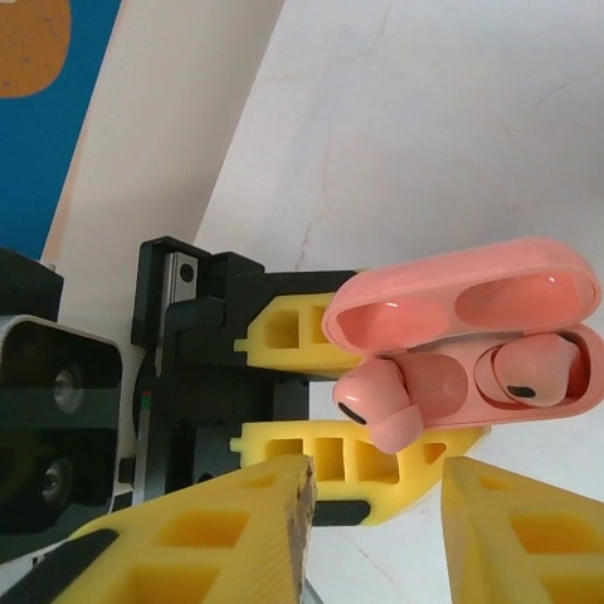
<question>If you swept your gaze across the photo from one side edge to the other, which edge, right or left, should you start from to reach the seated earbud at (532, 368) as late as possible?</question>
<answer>left</answer>
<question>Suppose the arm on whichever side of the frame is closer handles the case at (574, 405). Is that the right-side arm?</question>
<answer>yes</answer>
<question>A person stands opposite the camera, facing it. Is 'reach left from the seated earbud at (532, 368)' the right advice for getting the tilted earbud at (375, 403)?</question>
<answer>no</answer>
